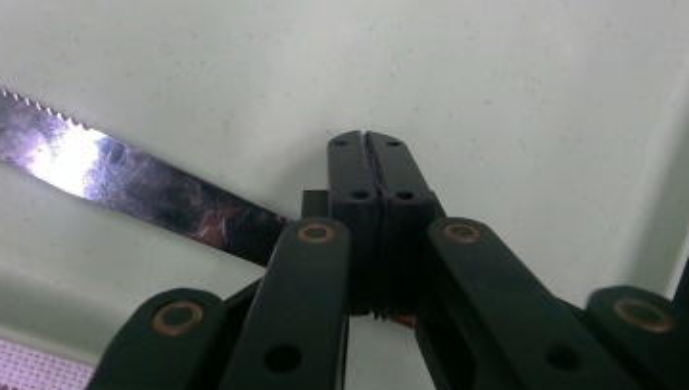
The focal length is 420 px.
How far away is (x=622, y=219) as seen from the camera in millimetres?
128

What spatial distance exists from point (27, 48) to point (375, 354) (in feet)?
0.365

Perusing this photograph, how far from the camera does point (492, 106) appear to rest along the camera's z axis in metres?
0.117

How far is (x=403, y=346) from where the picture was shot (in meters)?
0.113

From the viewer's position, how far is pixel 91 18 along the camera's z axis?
0.093 m

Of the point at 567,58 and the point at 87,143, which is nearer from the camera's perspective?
the point at 87,143

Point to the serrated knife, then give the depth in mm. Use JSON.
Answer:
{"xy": [98, 170], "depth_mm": 94}

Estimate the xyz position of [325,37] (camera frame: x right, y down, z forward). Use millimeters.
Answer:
(-5, -40, 106)

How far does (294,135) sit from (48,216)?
0.060 metres

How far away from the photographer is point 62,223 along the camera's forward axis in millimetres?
94

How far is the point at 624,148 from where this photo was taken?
0.417ft

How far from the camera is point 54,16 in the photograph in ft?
0.300

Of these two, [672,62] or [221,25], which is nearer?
[221,25]

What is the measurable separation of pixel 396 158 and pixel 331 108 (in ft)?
0.081

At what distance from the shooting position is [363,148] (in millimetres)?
97

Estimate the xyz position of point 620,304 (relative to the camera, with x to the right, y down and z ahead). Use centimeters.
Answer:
(3.9, 1.5, 6.0)

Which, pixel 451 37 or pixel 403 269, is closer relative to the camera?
pixel 403 269

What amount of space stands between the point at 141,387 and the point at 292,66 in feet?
0.261
